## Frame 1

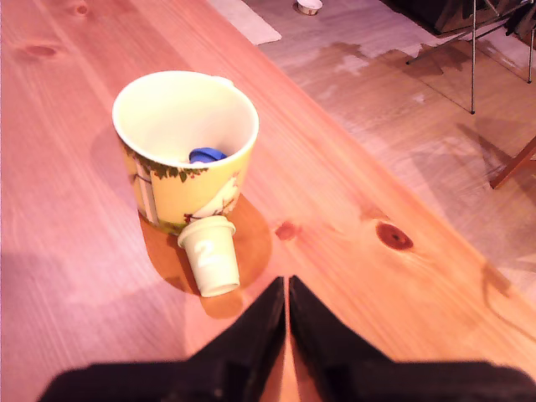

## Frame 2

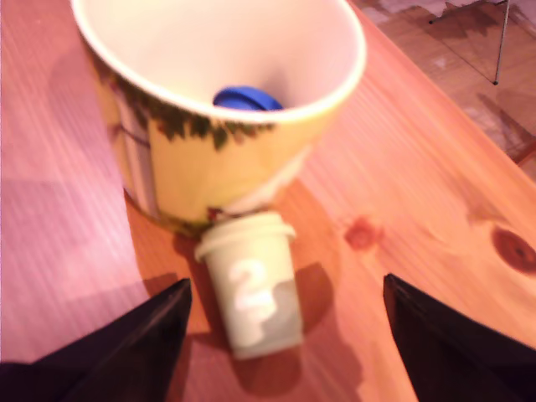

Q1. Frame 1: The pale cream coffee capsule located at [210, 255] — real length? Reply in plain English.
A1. Around 0.047 m, longest side.

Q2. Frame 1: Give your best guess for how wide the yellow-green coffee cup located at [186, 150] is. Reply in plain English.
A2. Best guess: 0.077 m.

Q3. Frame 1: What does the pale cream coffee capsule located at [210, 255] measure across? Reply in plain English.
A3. Approximately 0.028 m.

